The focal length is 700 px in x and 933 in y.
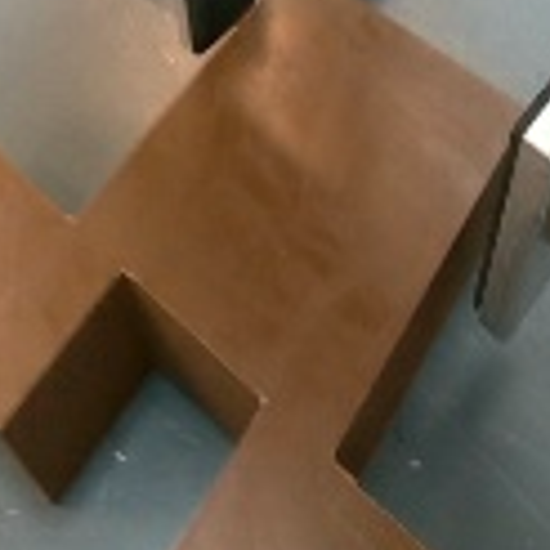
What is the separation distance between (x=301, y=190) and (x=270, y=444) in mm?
39

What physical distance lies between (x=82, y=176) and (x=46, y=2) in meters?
0.052

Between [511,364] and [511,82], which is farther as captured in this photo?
[511,82]

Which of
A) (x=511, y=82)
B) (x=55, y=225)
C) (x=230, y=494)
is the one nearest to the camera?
(x=230, y=494)

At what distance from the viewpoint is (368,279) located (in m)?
0.126

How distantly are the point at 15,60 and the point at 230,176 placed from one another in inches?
3.63

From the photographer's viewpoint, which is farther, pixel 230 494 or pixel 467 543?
pixel 467 543

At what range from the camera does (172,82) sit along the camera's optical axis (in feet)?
0.624

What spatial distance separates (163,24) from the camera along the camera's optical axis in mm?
199

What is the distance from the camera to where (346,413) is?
0.116m

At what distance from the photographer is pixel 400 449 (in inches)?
5.69

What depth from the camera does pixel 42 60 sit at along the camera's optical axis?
0.644ft

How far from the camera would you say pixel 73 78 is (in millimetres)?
193

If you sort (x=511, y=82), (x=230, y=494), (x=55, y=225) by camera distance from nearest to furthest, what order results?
(x=230, y=494) < (x=55, y=225) < (x=511, y=82)

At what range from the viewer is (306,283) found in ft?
0.415

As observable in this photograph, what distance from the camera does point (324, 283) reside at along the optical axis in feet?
0.414

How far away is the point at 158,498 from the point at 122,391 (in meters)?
0.019

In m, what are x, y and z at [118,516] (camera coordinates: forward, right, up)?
(0.143, -0.032, -0.037)

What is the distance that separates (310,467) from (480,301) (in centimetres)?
4.4

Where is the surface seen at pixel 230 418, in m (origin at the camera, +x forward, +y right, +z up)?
(0.139, -0.009, -0.021)

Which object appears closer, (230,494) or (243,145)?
(230,494)

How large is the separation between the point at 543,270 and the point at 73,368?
88mm

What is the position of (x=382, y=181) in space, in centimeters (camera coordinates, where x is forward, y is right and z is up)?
(13.5, 2.1, 1.4)
